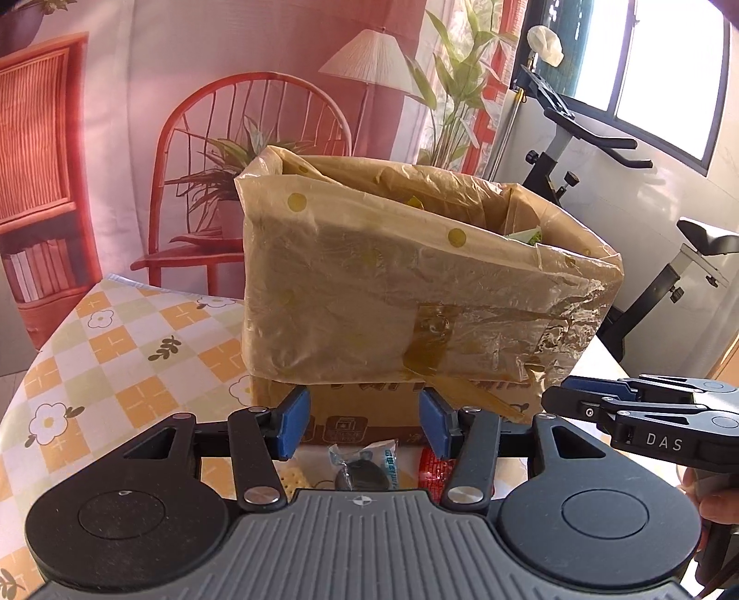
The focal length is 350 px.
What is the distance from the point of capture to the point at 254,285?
199 millimetres

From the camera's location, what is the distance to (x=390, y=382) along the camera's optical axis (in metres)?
0.251

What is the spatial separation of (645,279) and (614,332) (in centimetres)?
30.0

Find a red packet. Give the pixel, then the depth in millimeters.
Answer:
(434,468), 295 millimeters

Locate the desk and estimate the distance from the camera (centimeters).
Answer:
[115, 351], 33.8 centimeters

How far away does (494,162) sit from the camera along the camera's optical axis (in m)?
1.363

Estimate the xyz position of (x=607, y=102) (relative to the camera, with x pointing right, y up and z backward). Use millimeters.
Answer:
(1067, 915, -1000)

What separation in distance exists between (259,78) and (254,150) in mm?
139

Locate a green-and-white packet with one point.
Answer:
[524, 237]

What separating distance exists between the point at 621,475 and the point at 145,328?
46.8 centimetres

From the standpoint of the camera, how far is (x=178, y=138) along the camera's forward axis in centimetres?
46.7

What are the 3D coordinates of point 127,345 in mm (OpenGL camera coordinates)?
(-285, -40, -350)

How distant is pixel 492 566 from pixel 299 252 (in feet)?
0.564

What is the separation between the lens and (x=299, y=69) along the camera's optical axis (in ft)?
1.655

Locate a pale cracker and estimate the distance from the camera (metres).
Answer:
(291, 480), 0.253 metres

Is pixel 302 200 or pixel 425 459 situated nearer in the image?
pixel 302 200

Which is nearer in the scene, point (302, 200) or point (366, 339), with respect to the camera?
point (302, 200)

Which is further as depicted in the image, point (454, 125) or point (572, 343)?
point (454, 125)

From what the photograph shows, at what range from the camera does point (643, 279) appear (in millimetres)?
964

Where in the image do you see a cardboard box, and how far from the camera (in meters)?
(414, 295), 0.210 meters

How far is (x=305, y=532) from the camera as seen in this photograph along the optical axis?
1.99 inches

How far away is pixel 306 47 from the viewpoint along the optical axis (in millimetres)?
482
